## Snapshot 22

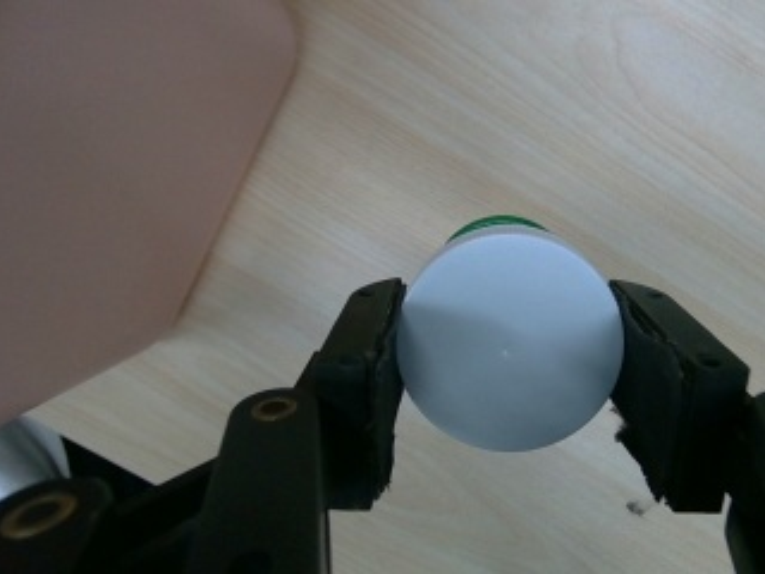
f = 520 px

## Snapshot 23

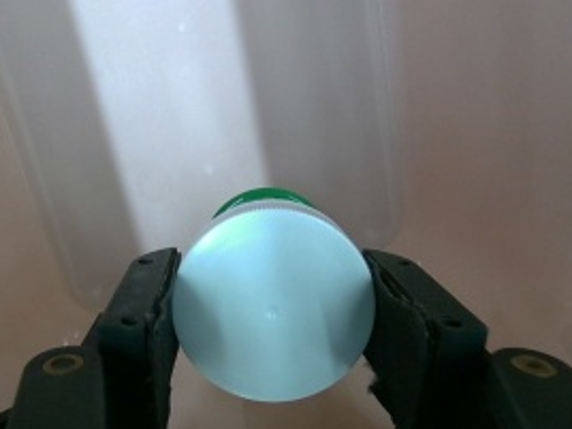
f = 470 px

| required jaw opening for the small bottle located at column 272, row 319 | 39 millimeters. |
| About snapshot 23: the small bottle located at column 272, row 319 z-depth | 90 millimeters. |
